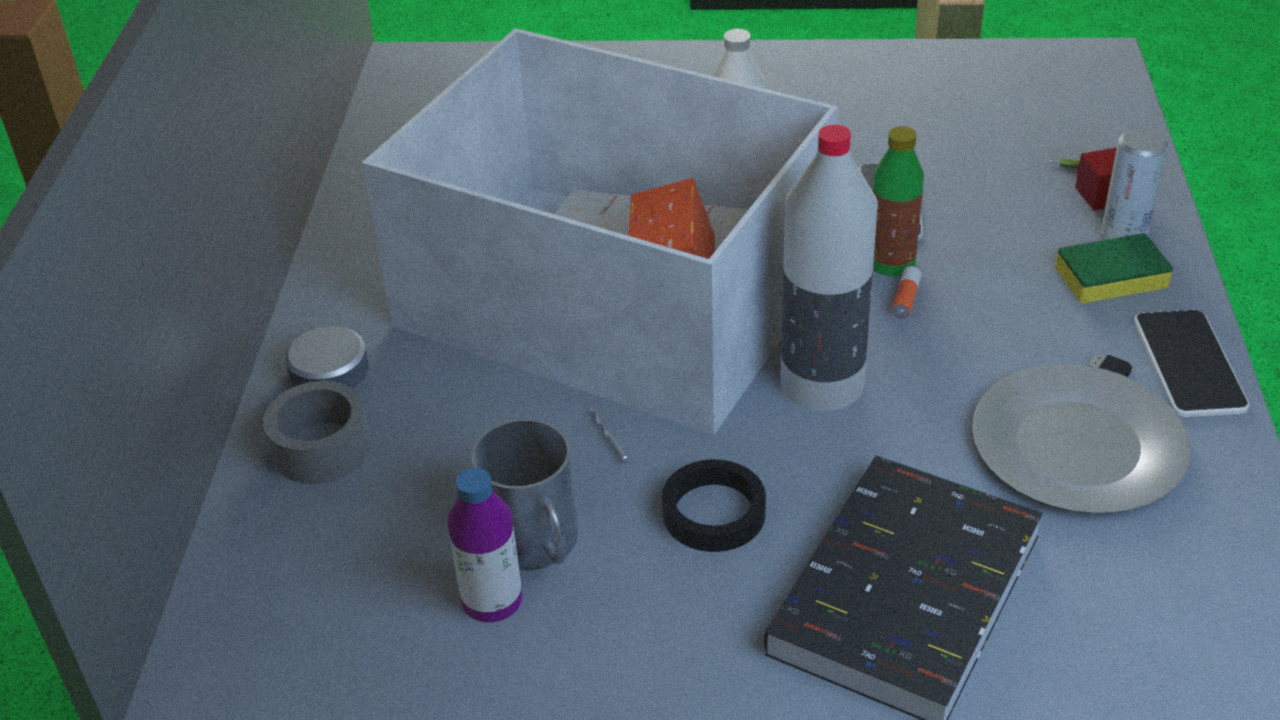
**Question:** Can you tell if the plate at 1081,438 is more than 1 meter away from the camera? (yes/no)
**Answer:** Yes.

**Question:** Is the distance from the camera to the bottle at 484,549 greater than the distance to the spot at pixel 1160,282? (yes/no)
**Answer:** No.

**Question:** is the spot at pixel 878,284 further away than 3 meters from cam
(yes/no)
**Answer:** No.

